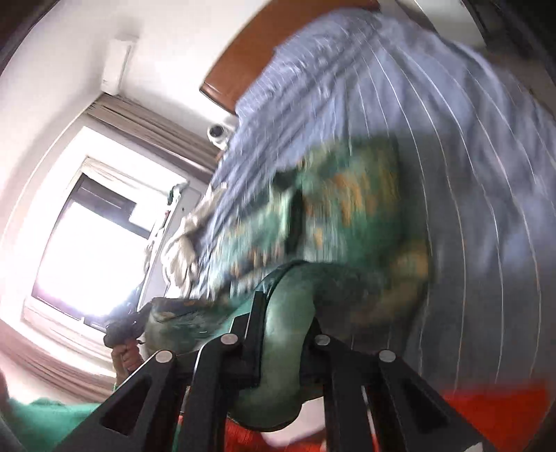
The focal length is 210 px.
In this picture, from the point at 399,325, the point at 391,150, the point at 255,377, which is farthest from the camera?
the point at 391,150

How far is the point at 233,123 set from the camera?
2.229m

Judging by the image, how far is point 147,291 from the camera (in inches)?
78.80

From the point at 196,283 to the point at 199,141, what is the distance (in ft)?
7.631

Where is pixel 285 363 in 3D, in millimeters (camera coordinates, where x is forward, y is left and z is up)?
(71, -4, -47)

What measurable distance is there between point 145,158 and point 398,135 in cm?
271.3

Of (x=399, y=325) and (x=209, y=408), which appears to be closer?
(x=209, y=408)

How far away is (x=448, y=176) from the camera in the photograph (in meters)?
0.206

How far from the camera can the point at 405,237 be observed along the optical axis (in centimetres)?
22.6

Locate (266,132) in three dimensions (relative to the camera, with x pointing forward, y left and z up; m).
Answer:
(0.921, 0.040, 0.512)

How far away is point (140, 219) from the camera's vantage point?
9.053 feet

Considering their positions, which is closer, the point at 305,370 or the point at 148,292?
the point at 305,370

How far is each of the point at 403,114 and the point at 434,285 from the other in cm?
32.1

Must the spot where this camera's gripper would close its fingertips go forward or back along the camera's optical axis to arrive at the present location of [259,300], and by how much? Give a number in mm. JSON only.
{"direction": "back", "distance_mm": 28}

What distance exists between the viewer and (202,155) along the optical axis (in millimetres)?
2445

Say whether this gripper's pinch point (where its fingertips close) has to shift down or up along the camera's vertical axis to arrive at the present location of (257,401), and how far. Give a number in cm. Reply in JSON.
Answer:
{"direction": "down", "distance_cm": 2.3}

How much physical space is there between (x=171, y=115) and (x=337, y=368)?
2960 mm

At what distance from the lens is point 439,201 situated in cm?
20.7

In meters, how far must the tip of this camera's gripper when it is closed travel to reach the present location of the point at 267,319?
0.040

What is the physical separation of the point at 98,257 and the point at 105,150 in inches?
59.27

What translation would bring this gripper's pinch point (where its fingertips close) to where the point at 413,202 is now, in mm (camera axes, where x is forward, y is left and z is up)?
(107, -181, 86)

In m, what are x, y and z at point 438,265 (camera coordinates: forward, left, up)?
(0.182, -0.178, -0.027)

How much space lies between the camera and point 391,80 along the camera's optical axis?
349 millimetres

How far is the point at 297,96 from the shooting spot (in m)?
0.848

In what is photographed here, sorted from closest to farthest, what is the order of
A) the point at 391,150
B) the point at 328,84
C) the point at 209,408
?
1. the point at 209,408
2. the point at 391,150
3. the point at 328,84

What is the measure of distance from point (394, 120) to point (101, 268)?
3.448 meters
